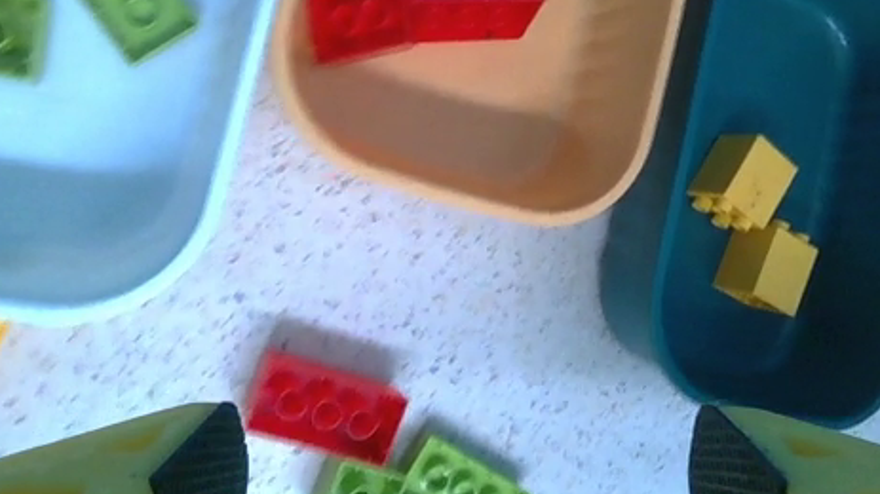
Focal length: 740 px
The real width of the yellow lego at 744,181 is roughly 0.042 m.
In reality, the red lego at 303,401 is 0.033 m wide.
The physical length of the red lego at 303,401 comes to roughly 0.066 m.
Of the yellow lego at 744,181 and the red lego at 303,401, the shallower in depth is the red lego.
